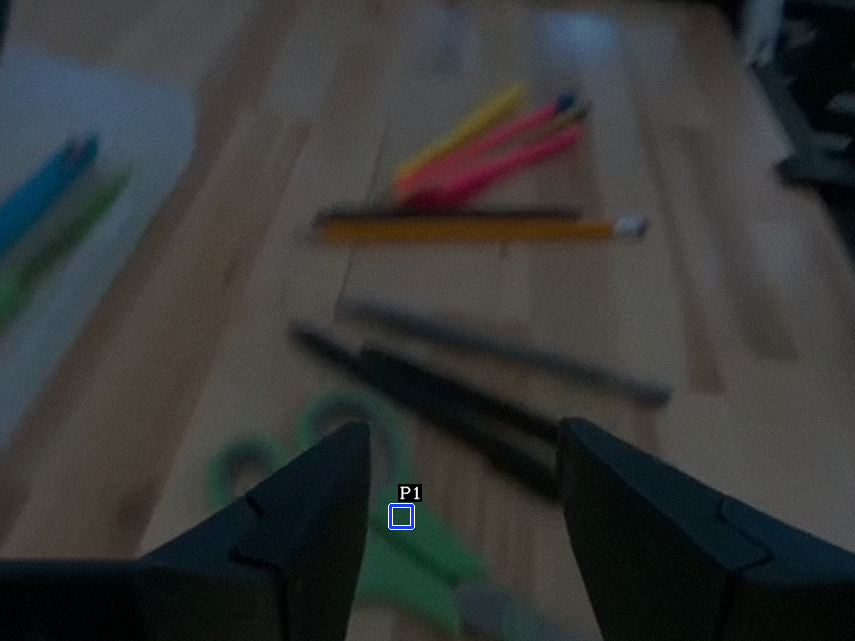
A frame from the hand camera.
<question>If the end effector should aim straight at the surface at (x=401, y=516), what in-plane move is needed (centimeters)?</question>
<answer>left by 1.4 centimetres and down by 7.4 centimetres</answer>
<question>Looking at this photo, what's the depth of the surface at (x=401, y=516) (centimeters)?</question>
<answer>21.4 centimetres</answer>
